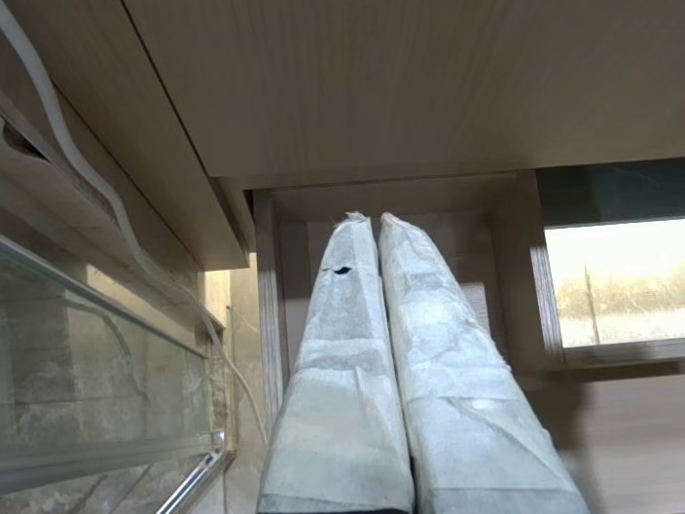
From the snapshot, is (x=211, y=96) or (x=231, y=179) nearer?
(x=211, y=96)

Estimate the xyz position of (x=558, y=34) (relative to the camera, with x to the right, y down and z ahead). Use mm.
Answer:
(106, -111, 321)

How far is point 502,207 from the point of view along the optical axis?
0.63 m

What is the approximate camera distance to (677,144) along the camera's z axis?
510 millimetres

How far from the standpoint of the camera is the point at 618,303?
690mm

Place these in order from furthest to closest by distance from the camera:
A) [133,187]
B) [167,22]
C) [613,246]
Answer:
[613,246] > [133,187] > [167,22]

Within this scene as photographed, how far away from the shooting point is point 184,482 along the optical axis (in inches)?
30.91

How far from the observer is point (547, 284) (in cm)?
56.5

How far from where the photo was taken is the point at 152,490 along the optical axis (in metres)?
0.78

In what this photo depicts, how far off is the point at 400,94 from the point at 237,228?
0.28m

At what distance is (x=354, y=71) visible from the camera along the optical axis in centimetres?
33.6

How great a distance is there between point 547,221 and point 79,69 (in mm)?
540

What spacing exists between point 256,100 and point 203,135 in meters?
0.05

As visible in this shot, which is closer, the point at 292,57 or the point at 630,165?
the point at 292,57

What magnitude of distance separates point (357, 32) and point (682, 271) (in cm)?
55.8

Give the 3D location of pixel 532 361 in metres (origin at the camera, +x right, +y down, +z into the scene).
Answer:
(0.173, 0.097, 0.593)

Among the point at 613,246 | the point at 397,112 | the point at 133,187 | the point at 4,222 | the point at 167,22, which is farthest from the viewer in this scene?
the point at 613,246

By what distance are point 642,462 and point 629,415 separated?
0.158ft

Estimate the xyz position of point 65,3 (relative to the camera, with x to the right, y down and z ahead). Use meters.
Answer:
(-0.115, -0.104, 0.253)

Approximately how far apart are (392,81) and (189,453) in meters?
0.47

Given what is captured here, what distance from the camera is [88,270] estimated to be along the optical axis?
41.7 cm

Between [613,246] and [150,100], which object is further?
[613,246]

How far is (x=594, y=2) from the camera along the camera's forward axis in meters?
0.29
